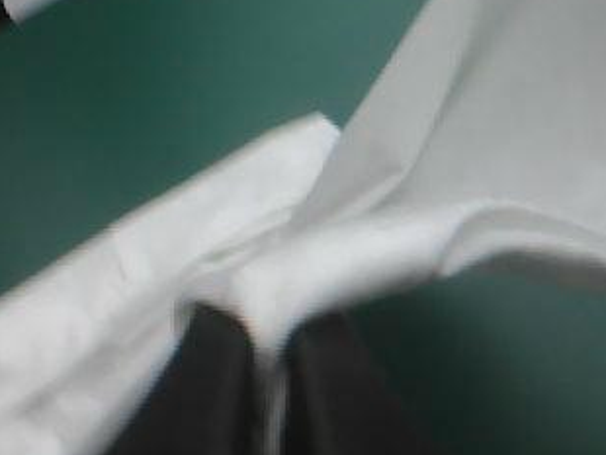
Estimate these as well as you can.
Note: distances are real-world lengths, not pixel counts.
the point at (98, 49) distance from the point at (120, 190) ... 5.0 inches
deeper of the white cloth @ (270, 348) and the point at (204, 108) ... the point at (204, 108)
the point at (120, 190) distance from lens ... 24.9 inches
